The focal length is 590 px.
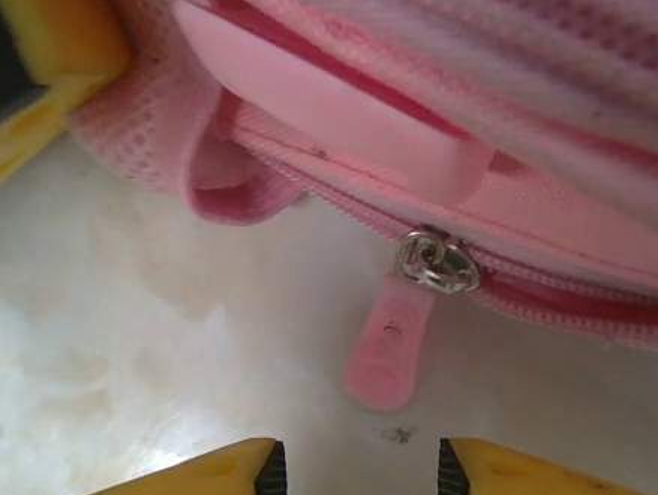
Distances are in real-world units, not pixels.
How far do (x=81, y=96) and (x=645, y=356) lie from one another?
0.109 metres

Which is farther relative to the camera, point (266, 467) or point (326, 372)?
point (326, 372)

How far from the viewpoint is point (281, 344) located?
0.404 ft

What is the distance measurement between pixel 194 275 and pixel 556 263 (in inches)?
2.98

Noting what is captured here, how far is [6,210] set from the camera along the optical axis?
0.453ft

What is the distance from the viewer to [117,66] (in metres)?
0.090

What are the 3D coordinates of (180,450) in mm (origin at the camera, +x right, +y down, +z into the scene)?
(-31, 43, 126)

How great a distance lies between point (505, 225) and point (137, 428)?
90 millimetres

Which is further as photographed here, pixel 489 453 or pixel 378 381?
pixel 378 381

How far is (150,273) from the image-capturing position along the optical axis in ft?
0.427

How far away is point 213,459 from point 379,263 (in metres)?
0.053

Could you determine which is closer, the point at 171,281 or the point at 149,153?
the point at 149,153

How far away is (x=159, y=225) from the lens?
13.0cm

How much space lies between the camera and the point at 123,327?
5.13 inches

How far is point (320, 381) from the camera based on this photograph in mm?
121

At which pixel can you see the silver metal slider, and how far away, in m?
[438, 260], 0.095 m

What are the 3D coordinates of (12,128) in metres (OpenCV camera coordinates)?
(-0.043, -0.016, 0.081)

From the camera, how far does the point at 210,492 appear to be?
73 mm
